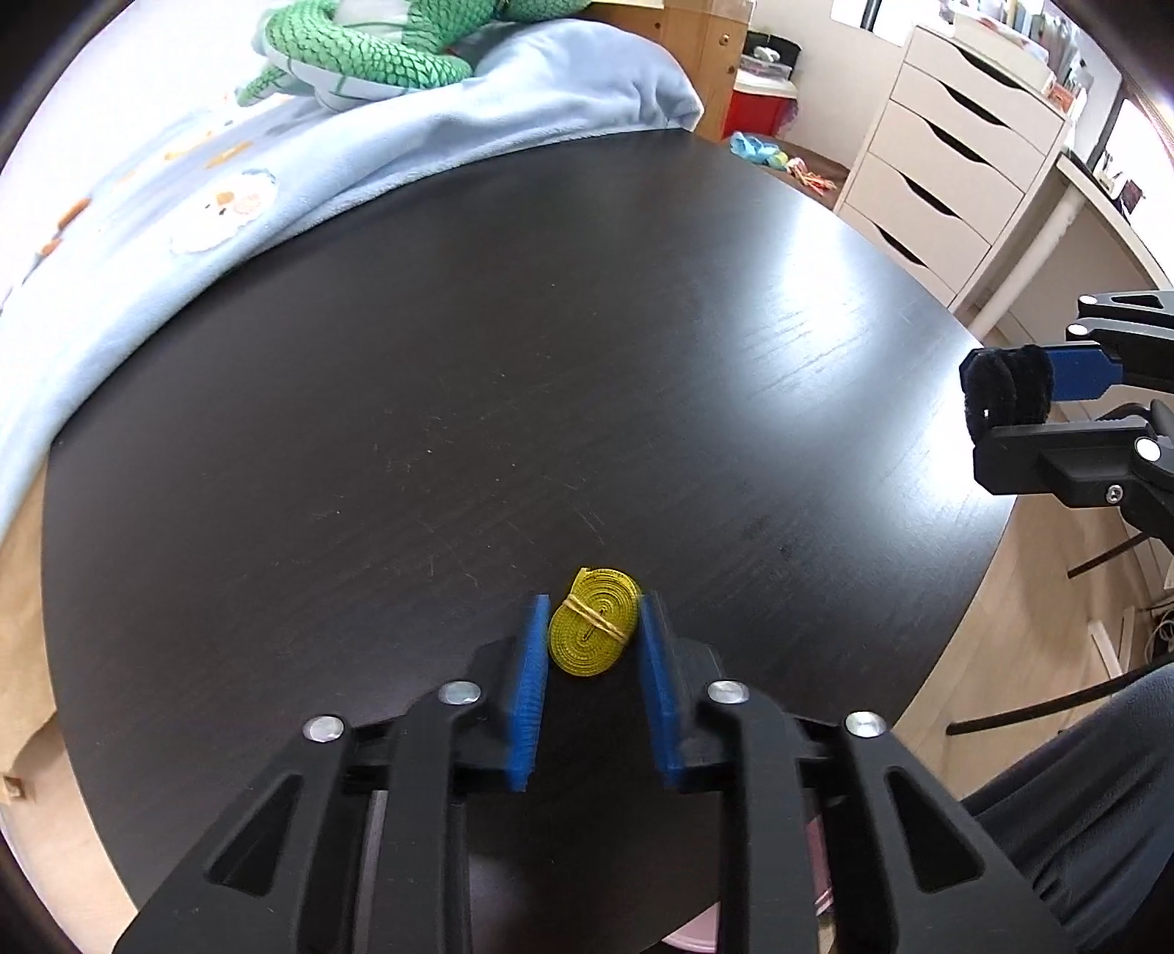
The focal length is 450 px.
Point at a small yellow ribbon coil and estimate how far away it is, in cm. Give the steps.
Position in the image: (593, 624)
Edge pixels: (566, 673), (623, 573)
Size in pixels = sqrt((623 - 566)^2 + (673 - 573)^2) = 115 px
Real size: about 3.1 cm
Distance from the camera = focal length * real size / size in pixels = 450 * 3.1 / 115 = 12.1 cm
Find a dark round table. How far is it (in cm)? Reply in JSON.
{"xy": [514, 331], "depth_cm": 17.3}
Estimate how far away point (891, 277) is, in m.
0.23
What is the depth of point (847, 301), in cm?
20.6
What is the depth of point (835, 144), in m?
1.00
